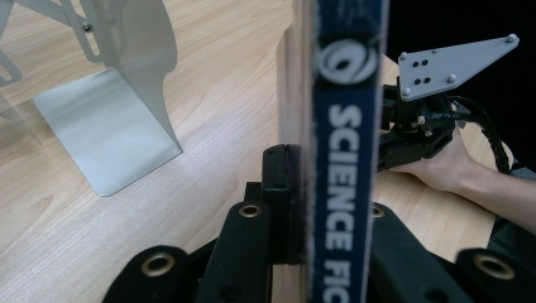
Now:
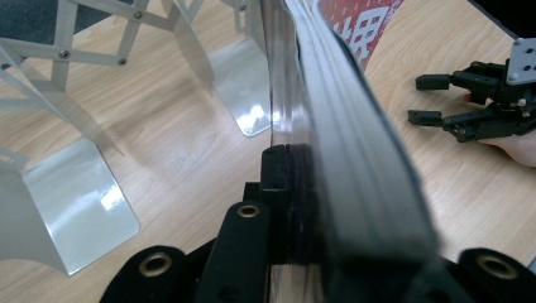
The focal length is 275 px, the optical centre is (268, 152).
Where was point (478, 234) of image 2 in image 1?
hidden
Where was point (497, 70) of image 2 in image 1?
[392, 91]
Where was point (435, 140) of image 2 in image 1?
hidden
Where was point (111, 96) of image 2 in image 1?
out of view
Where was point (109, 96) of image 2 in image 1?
out of view
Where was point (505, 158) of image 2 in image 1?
[419, 185]
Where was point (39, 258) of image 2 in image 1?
out of view
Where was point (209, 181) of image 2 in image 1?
[28, 273]
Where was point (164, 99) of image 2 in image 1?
out of view
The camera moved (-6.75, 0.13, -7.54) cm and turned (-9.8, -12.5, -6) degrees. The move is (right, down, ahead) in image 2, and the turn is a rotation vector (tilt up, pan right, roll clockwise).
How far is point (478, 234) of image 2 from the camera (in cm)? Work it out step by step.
Match in image 1: hidden, so can't triangulate
Depth: about 33.3 cm
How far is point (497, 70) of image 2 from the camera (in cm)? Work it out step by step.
Match in image 1: (392, 91)
Lens distortion: small
Corrected for the turn = (392, 91) rotated by (9.8, 12.5, 6) degrees = (494, 46)
Shift in y = 46 - 70 = -24 px
Pixels from centre = 46 - 152 = -106 px
Depth = (focal length * move down - pixels from centre * move ahead) / shift = (275 * 0.13 - (-106) * (-7.54)) / (-24) = (35.75 - 799.24) / (-24) = -763.49 / (-24) = 31.8 cm
